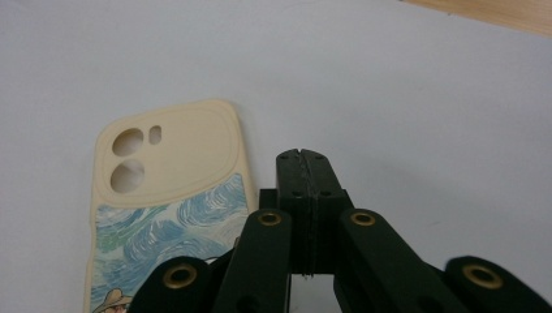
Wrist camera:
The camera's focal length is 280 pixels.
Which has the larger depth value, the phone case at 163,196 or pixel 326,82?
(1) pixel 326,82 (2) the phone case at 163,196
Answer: 1
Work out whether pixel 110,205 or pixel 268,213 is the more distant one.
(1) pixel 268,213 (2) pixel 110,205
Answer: 2
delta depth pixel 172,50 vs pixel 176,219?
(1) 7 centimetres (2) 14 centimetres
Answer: 1
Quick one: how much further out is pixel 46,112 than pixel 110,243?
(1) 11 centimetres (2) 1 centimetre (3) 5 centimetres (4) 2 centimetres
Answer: 3
